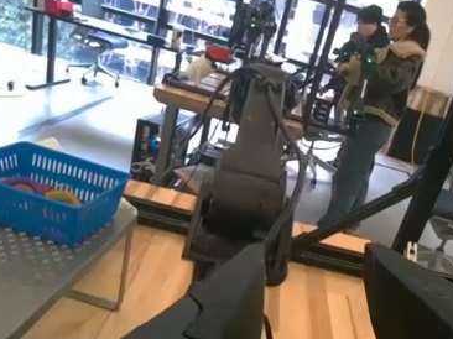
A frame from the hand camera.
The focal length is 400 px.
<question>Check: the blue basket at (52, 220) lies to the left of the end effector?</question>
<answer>Yes</answer>
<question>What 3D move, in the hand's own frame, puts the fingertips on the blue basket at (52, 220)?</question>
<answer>Left by 24.8 cm, then down by 11.5 cm, then forward by 27.8 cm</answer>
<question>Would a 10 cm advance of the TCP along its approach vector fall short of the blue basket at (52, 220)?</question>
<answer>Yes</answer>
